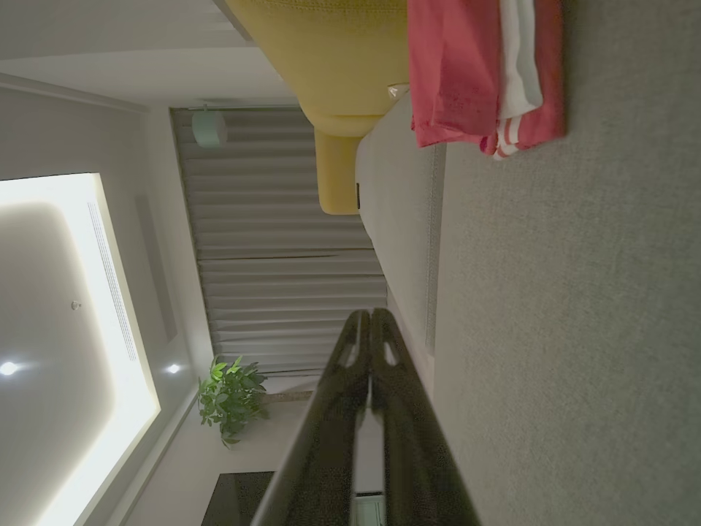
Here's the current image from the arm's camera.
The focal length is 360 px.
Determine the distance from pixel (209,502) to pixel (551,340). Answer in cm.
327
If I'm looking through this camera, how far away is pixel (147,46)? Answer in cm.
169
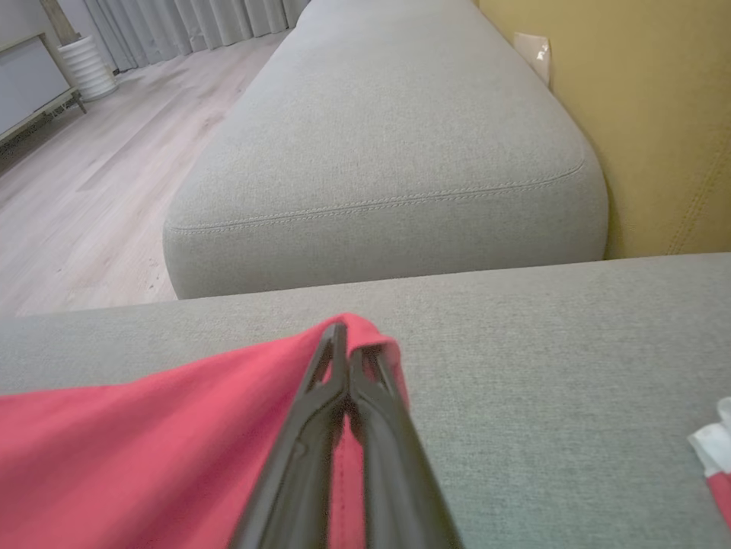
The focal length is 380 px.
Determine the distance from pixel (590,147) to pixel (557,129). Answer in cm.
4
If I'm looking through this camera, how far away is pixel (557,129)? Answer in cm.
45
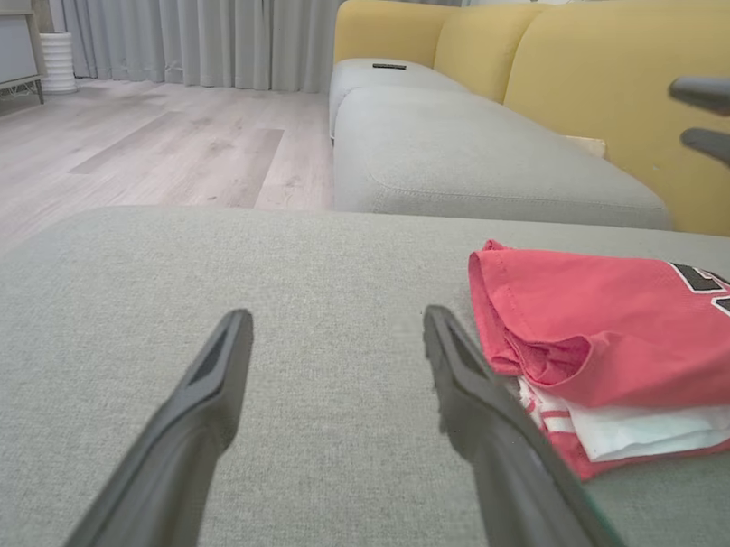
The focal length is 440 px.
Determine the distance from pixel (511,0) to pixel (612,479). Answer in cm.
282
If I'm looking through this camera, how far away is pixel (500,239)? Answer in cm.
46
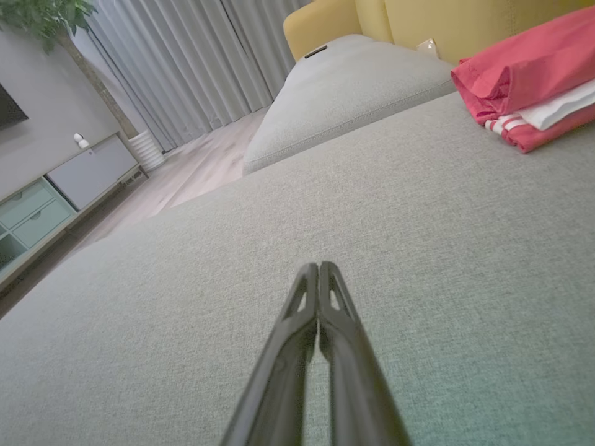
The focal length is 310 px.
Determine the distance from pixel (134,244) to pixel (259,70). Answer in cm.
365
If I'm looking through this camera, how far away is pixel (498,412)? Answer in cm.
12
